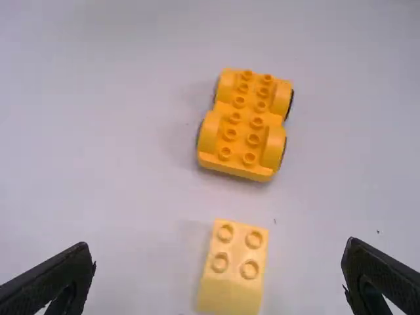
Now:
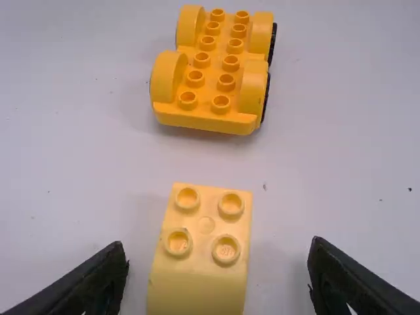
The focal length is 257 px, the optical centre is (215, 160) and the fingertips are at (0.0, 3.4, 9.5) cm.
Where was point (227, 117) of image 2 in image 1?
[253, 170]
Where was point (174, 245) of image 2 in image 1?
[216, 263]
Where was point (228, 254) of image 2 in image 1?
[251, 271]
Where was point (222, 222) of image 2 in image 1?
[248, 250]
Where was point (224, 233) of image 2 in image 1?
[249, 257]
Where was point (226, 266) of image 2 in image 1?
[249, 279]
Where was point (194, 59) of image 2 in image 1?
[230, 117]
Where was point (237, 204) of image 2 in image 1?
[259, 238]
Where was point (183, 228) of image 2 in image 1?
[224, 252]
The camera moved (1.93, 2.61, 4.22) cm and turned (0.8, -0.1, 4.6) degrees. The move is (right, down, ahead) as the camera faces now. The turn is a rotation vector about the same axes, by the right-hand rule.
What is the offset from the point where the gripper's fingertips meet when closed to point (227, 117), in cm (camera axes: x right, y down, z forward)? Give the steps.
In image 1: (253, 170)
Lens distortion: small
With the camera's turn undone = (253, 170) rotated by (-0.8, 0.1, -4.6) degrees = (254, 170)
Parallax in y = 170 - 117 = 53 px
Pixels from centre = 170 - 160 = 10 px
Depth = (focal length * move down - pixels from centre * move ahead) / parallax = (257 * 2.61 - 10 * 4.22) / 53 = (670.77 - 42.2) / 53 = 628.57 / 53 = 11.9 cm
Right of the camera = (x - centre x) * depth / focal length = (227 - 215) * 11.9 / 257 = 0.6 cm
Down from the camera = (y - centre y) * depth / focal length = (117 - 160) * 11.9 / 257 = -2.0 cm
Offset = (right, down, depth) - fingertips = (0.6, -2.0, 11.9) - (0.0, 3.4, 9.5) = (0.6, -5.4, 2.4) cm
Is that point where the fingertips would close? no
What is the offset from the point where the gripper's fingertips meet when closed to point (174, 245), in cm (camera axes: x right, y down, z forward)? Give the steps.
In image 1: (216, 263)
Lens distortion: small
With the camera's turn undone = (216, 263) rotated by (-0.8, 0.1, -4.6) degrees = (225, 267)
Parallax in x = 225 - 174 = 51 px
Pixels from centre = 225 - 215 = 10 px
Depth = (focal length * move right - pixels from centre * move ahead) / parallax = (257 * 1.93 - 10 * 4.22) / 51 = (496.01 - 42.2) / 51 = 453.81 / 51 = 8.9 cm
Right of the camera = (x - centre x) * depth / focal length = (174 - 215) * 8.9 / 257 = -1.4 cm
Down from the camera = (y - centre y) * depth / focal length = (245 - 160) * 8.9 / 257 = 2.9 cm
Offset = (right, down, depth) - fingertips = (-1.4, 2.9, 8.9) - (0.0, 3.4, 9.5) = (-1.4, -0.5, -0.6) cm
Is that point where the fingertips would close? yes
